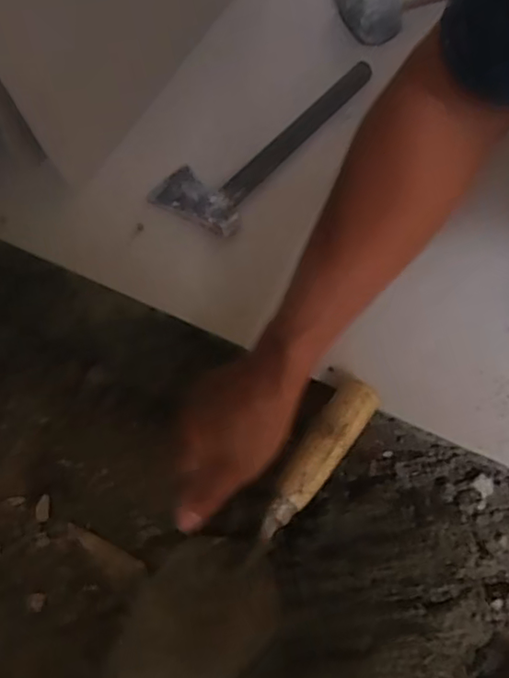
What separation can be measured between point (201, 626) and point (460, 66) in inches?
15.22

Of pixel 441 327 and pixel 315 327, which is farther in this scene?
pixel 441 327

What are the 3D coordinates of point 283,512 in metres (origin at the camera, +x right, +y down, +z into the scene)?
(0.021, 0.126, 0.428)

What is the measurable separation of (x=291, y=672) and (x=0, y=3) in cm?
53.8

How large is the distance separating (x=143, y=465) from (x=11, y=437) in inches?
4.70

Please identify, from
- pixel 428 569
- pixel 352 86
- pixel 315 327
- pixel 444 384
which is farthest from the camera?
pixel 352 86

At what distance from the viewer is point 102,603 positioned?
450mm

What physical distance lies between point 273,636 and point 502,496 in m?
0.219

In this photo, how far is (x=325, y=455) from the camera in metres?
0.444

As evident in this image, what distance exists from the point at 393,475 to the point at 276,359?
0.172 metres

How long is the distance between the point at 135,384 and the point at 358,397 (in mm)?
193

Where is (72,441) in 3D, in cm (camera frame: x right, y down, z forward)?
(-15.6, 8.7, 50.1)

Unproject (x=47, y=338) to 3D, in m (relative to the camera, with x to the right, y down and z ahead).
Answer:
(-0.191, -0.001, 0.539)

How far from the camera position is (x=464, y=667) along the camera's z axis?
40.5cm

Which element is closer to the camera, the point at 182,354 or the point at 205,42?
the point at 182,354

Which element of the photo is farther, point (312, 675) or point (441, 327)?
point (441, 327)

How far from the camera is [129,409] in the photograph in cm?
51.0

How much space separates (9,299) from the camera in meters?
0.553

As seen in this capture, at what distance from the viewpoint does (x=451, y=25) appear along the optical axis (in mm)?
300

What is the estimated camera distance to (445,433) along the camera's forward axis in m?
0.488

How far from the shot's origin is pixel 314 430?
459mm

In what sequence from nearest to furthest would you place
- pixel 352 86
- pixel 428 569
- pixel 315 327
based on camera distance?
pixel 315 327
pixel 428 569
pixel 352 86

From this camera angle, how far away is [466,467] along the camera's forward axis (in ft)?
1.626
